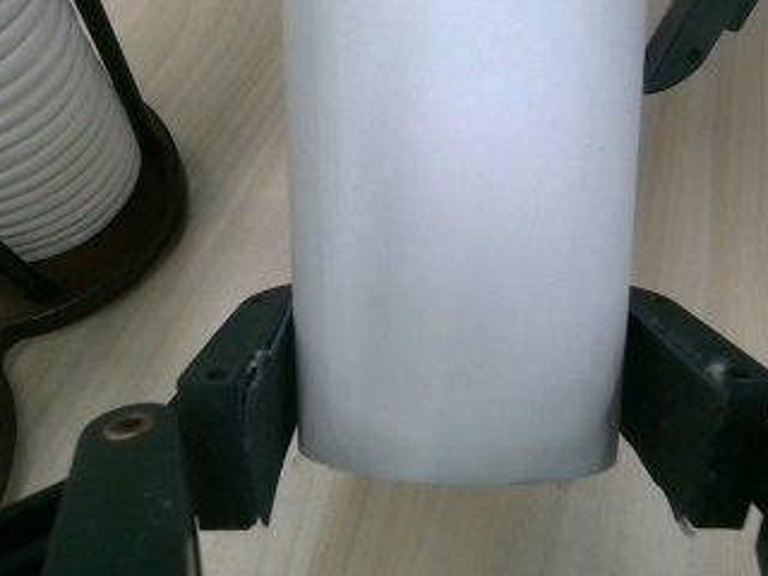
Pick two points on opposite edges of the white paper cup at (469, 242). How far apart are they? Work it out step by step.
Actual span ≈ 4.9 cm
Endpoints: (294, 242), (632, 242)
Apparent span = 632 - 294 = 338 px
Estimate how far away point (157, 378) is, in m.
0.17
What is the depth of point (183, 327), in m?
0.18
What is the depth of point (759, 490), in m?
0.07
